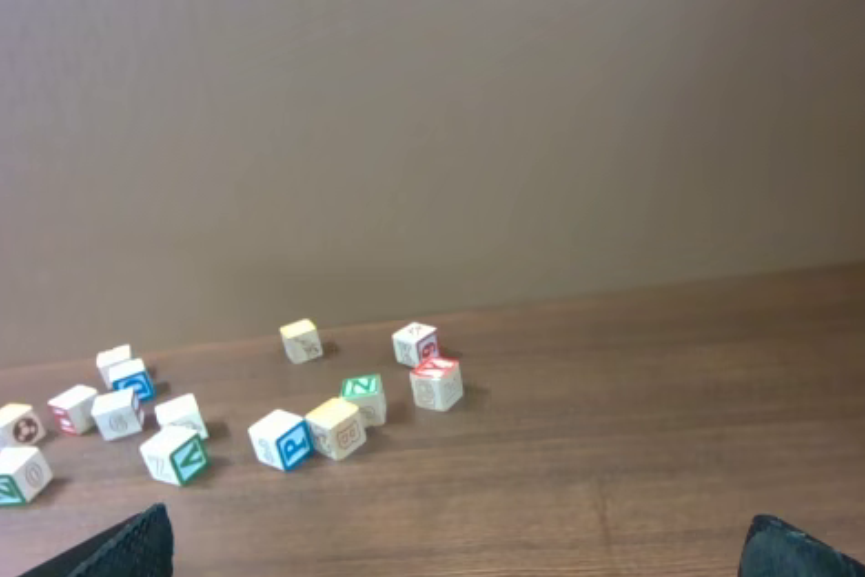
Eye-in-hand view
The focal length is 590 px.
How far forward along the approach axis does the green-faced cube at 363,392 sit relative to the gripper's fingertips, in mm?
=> 320 mm
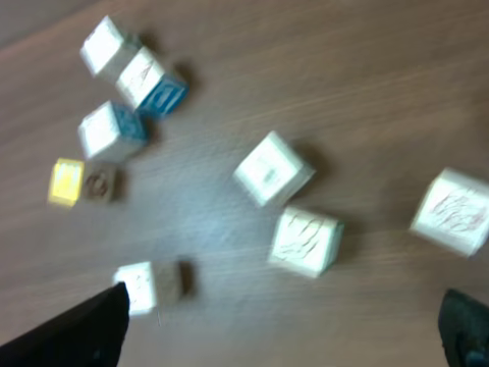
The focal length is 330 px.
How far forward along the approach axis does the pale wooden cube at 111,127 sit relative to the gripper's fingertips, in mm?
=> 162 mm
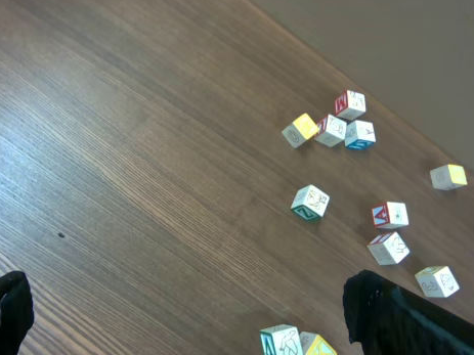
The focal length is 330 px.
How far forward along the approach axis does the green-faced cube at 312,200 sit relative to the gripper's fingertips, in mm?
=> 278 mm
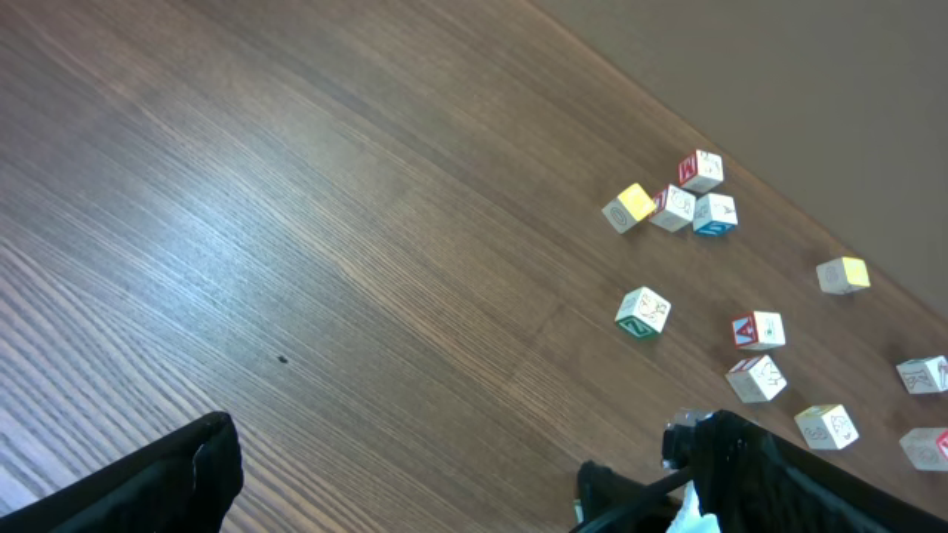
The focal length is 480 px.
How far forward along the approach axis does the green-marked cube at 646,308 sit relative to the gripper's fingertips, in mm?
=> 277 mm
